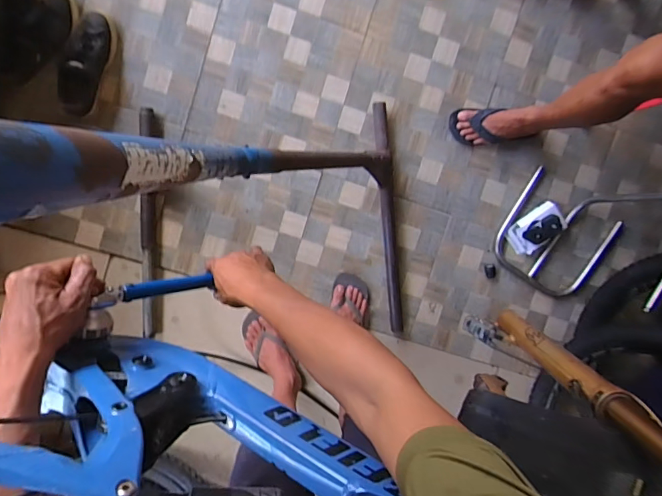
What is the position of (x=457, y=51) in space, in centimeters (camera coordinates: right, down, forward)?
(35.6, -55.5, 116.9)

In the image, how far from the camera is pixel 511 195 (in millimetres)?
1240

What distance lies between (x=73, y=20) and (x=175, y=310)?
2.675 ft

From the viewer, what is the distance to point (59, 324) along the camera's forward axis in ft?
1.482

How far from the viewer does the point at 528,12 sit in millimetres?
1160

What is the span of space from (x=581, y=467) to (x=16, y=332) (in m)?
0.657

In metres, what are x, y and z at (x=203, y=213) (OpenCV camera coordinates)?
(-0.360, -0.098, 1.209)

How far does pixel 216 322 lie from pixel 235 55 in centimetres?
75.4

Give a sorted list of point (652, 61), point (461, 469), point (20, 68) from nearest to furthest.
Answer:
point (461, 469), point (652, 61), point (20, 68)

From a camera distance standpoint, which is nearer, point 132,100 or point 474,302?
point 132,100

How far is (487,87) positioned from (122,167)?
117.4cm

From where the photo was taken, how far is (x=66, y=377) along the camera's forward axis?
1.565 ft

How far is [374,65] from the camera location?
1.164 metres

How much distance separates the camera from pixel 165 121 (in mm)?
1163

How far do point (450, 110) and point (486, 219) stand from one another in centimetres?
33.2

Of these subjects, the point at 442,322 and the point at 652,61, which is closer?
the point at 652,61

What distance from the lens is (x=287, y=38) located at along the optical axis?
1143 millimetres

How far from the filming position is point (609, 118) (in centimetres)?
89.8

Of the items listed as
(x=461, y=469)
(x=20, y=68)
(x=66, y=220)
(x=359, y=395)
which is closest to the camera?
(x=461, y=469)

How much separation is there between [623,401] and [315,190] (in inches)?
34.16

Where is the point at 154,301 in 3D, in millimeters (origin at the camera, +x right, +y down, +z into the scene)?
(-496, 149, 1220)

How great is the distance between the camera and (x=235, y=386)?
20.03 inches

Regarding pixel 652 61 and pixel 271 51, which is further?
pixel 271 51
